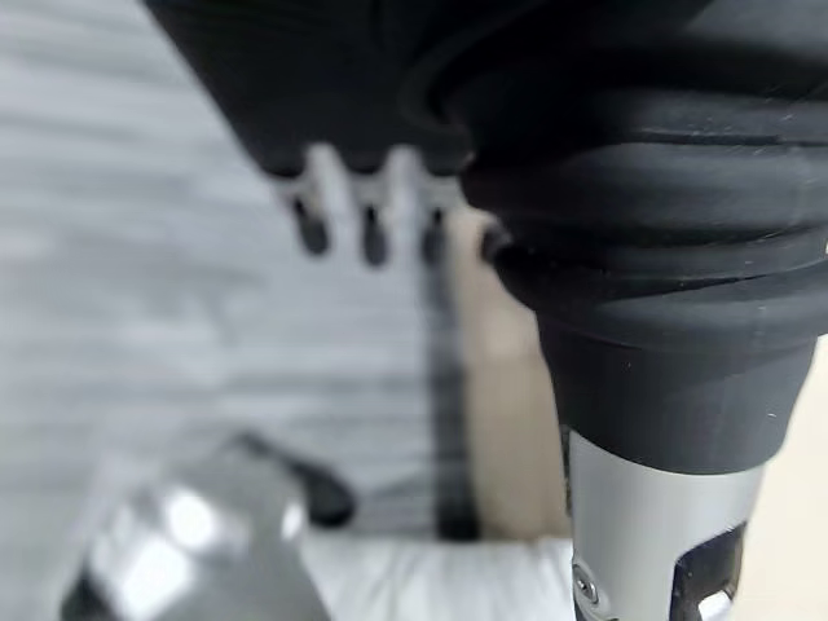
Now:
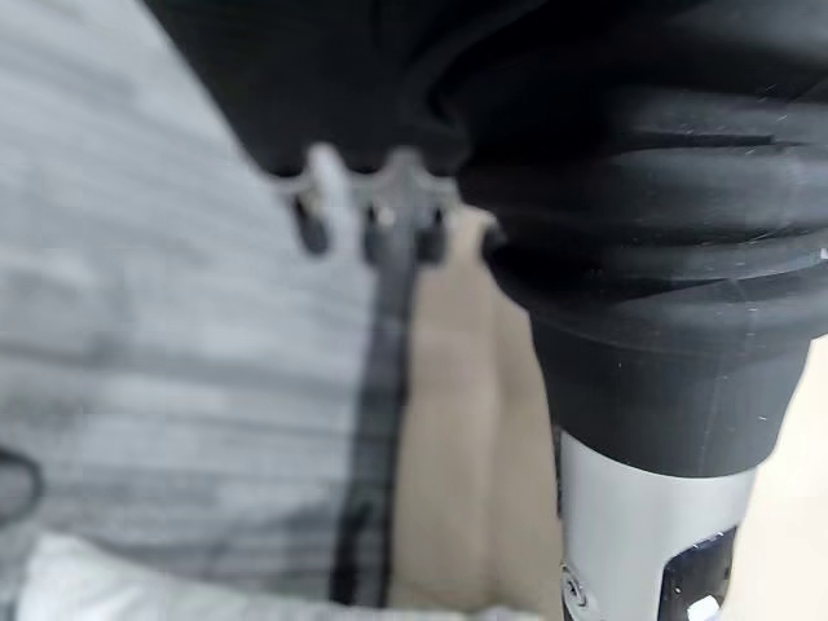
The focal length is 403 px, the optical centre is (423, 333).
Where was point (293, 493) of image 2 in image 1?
[391, 467]
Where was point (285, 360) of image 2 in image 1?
[365, 368]
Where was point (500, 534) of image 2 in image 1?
[547, 478]
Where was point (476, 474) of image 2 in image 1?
[523, 433]
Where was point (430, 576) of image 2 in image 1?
[506, 519]
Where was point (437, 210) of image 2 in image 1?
on the gripper
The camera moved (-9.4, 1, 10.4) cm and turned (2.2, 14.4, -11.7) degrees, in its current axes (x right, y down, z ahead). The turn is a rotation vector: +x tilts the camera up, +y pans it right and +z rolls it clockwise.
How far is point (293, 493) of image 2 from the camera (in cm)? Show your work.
Same point in image 1: (391, 467)
Lens distortion: small
Without the rotation = (391, 467) rotated by (-2.2, -14.4, 11.7) degrees = (253, 473)
Shift in x = 253 − 293 = -40 px
Pixels from centre = 253 − 423 = -170 px
Depth = (focal length × move right − pixels from centre × move ahead) / shift = (403 × (-9.4) − (-170) × 10.4) / (-40) = (-3788.2 − (-1768)) / (-40) = -2020.2 / (-40) = 50.5 cm
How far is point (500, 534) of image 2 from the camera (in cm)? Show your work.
Same point in image 1: (547, 478)
Lens distortion: small
Without the rotation = (547, 478) rotated by (-2.2, -14.4, 11.7) degrees = (411, 502)
Shift in x = 411 − 500 = -89 px
Pixels from centre = 411 − 423 = -12 px
Depth = (focal length × move right − pixels from centre × move ahead) / shift = (403 × (-9.4) − (-12) × 10.4) / (-89) = (-3788.2 − (-124.8)) / (-89) = -3663.4 / (-89) = 41.2 cm
